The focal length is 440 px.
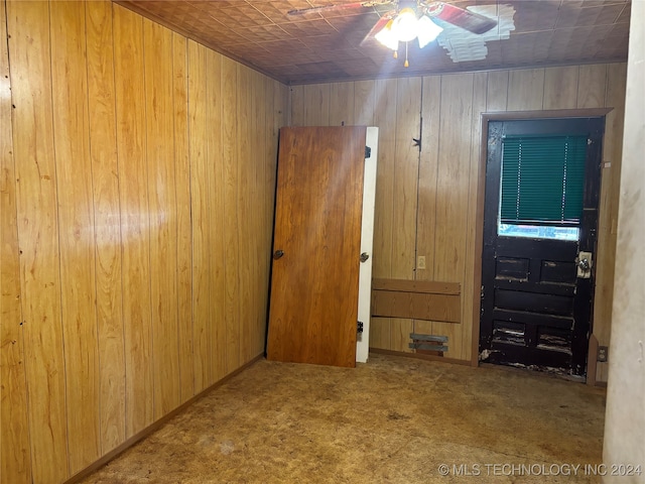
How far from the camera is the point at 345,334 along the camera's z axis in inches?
145

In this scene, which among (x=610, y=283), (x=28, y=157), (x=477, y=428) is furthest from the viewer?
(x=610, y=283)

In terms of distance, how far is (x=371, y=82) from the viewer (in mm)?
3842

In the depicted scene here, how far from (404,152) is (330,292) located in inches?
53.4

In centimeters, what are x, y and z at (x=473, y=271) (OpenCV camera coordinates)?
(125, 25, 368)

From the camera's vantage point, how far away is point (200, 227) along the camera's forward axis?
2.98 metres

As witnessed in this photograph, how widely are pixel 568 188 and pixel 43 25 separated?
346 cm

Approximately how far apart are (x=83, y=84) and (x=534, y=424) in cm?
319

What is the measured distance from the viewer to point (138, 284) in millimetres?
2494

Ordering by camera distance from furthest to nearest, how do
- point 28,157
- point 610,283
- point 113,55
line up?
point 610,283 → point 113,55 → point 28,157

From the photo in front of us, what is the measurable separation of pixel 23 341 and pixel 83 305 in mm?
313

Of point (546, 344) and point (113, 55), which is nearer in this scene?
point (113, 55)

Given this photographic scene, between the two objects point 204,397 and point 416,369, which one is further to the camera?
point 416,369

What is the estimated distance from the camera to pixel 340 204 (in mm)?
3689

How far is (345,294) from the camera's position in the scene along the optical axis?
3680mm

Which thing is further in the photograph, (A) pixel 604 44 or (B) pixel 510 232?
(B) pixel 510 232

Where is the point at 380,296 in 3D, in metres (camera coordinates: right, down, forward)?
(0.52, 0.49, 3.94)

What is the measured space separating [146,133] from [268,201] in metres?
1.47

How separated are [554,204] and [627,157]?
2.62m

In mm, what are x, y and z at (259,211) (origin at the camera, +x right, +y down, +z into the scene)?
(-527, -257, 3707)

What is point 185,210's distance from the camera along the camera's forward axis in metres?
2.83

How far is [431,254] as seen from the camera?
378 centimetres

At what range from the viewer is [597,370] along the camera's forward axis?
3.35 m
